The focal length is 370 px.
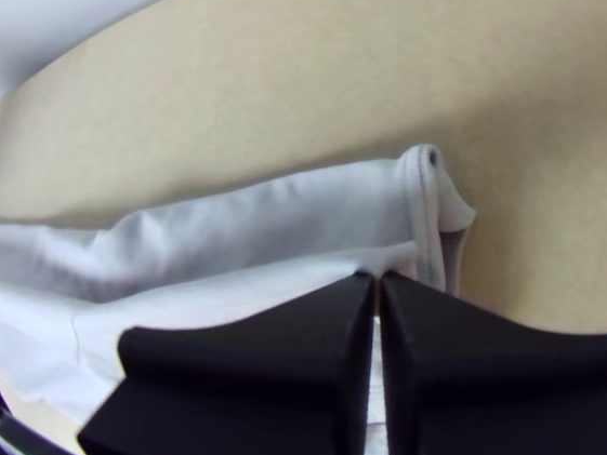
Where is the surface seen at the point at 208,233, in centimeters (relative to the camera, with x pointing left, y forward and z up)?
(4.6, 17.7, -0.4)

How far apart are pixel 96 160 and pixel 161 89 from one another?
0.077m

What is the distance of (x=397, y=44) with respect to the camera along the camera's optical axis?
16.9 centimetres

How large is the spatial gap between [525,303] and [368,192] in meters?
0.087

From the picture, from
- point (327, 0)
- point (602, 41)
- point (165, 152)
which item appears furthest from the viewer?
point (165, 152)

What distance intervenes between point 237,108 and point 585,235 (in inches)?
7.57

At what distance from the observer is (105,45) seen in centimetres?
25.9

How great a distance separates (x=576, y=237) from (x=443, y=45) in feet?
0.378

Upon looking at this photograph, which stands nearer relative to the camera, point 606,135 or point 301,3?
point 606,135

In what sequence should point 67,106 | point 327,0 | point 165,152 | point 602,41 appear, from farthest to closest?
1. point 67,106
2. point 165,152
3. point 327,0
4. point 602,41

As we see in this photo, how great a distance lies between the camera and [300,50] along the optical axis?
18.9 cm

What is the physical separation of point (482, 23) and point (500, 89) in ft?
0.130

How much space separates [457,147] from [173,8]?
0.739 feet

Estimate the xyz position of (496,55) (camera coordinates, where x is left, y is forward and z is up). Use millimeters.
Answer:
(-92, 150, 84)

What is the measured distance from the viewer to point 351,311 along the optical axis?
6.9cm

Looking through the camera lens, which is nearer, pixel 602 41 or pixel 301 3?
pixel 602 41

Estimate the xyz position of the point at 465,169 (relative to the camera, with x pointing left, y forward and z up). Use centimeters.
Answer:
(-7.3, 15.5, 2.6)

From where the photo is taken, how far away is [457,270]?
15.2 centimetres

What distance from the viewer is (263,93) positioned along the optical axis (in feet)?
0.641

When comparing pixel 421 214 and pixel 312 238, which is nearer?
pixel 421 214

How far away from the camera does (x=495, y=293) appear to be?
0.148 metres

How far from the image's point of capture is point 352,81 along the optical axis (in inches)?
6.97

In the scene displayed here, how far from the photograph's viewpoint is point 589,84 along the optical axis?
13.2 centimetres
